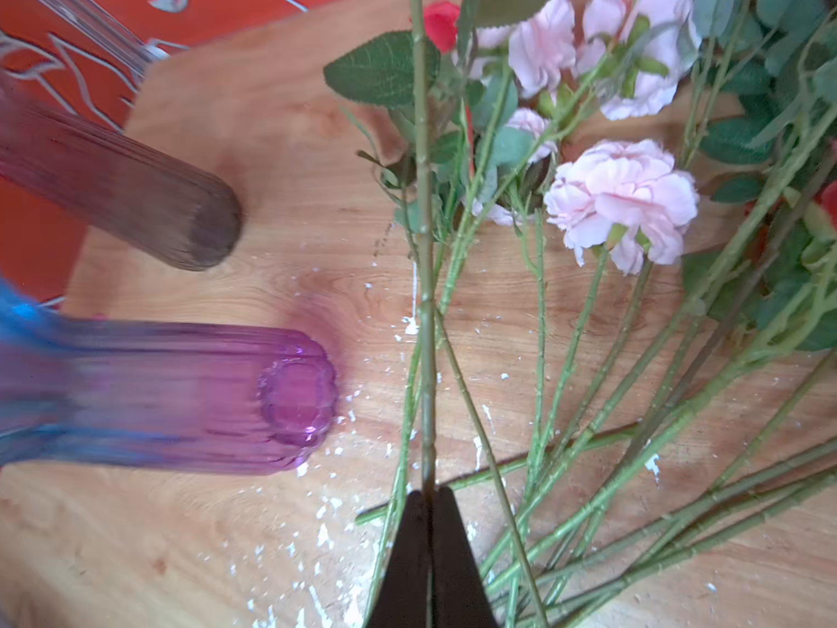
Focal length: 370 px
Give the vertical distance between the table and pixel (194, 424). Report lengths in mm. 110 mm.
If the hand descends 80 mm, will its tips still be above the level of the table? Yes.
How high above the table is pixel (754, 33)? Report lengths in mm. 21 mm.
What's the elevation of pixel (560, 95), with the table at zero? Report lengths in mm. 39 mm.
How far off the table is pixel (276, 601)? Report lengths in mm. 0 mm.
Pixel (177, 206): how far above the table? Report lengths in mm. 67 mm.
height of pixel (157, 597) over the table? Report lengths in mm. 0 mm.
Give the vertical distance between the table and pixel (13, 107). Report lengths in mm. 183 mm.
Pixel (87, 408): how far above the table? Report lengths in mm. 165 mm.
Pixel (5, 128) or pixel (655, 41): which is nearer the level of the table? Pixel (655, 41).
